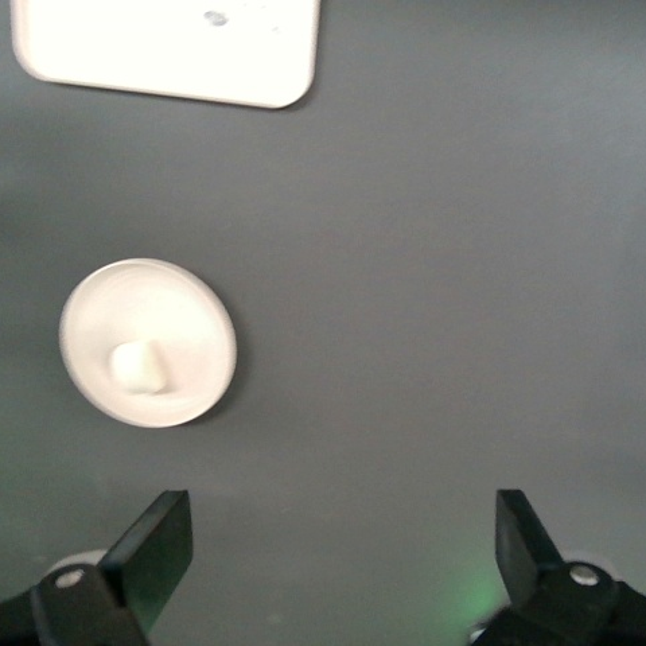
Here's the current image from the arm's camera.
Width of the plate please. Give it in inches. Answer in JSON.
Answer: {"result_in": 8.1}
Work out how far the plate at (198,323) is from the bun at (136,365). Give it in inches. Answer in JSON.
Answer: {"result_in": 3.2}
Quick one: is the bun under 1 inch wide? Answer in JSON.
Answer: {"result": false}
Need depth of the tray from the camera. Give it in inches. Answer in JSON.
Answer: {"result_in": 21.0}
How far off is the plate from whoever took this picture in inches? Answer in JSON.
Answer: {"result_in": 23.5}
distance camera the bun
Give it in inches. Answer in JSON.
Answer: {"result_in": 23.0}
